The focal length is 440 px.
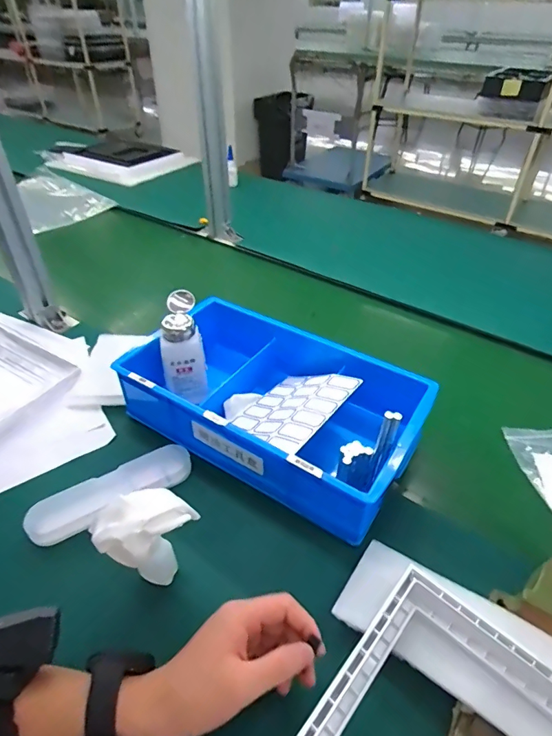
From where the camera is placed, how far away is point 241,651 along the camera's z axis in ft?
1.089

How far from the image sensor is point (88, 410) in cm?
59.6

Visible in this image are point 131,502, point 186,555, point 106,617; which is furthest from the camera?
point 186,555

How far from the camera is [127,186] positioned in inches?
54.03

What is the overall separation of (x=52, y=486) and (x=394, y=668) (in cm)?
41.6

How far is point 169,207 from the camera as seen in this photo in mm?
1450

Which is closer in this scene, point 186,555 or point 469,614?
point 469,614

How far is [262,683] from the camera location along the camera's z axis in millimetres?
324

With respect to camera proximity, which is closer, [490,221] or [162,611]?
[162,611]

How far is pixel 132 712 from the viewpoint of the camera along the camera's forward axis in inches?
12.22

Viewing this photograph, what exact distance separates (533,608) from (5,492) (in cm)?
55.1

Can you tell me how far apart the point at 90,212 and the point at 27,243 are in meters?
0.540

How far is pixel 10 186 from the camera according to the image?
619 millimetres

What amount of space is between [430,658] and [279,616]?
0.411 feet

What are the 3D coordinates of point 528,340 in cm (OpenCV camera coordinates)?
(41.4, -4.5, 72.4)

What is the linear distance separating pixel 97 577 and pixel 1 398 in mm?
310

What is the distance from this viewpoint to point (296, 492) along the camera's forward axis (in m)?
0.458

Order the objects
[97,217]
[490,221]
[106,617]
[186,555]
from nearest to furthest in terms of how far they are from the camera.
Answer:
[106,617], [186,555], [97,217], [490,221]

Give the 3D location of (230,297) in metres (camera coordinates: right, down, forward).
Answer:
(-0.105, -0.163, 1.021)

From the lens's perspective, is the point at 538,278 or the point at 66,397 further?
the point at 538,278

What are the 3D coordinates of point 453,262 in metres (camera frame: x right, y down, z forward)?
(0.395, -0.235, 0.978)

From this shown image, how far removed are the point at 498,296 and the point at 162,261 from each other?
2.389 ft

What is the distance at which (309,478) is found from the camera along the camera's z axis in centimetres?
43.3
